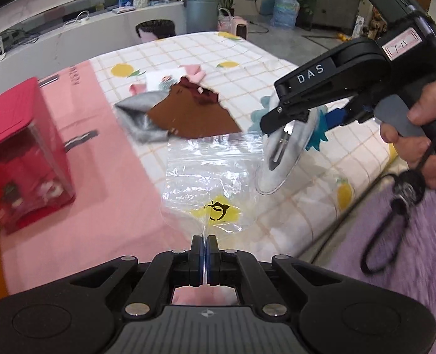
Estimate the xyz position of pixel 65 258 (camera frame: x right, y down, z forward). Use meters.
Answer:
(-0.152, 0.082, 0.188)

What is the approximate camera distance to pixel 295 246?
0.224 meters

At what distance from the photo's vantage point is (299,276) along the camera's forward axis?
0.249 ft

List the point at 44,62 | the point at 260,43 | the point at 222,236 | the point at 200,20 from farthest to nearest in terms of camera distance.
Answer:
the point at 260,43, the point at 200,20, the point at 44,62, the point at 222,236

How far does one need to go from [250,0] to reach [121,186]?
2493 mm

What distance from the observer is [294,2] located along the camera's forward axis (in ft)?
6.026

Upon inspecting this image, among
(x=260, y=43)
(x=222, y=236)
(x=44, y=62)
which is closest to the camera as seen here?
(x=222, y=236)

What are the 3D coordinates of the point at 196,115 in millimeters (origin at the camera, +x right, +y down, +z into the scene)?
(-28, -84, 311)

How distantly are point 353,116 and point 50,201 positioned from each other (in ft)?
1.111

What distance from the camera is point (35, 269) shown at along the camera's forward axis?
0.175 meters

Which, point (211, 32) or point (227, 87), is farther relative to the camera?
point (211, 32)

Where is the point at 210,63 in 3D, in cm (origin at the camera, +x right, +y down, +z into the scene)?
(-1.3, -23.6, 44.9)

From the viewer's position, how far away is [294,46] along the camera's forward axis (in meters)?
1.701

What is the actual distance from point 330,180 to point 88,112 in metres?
0.375

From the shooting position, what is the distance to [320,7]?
6.487 feet

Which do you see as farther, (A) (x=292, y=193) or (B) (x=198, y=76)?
(B) (x=198, y=76)

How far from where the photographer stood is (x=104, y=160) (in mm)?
270

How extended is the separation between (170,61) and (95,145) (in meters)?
0.271

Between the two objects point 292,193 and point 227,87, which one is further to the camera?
point 227,87

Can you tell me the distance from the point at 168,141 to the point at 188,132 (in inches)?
1.08

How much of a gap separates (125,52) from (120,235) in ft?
1.499

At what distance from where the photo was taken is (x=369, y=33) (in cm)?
267.0

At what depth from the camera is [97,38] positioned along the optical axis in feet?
4.051
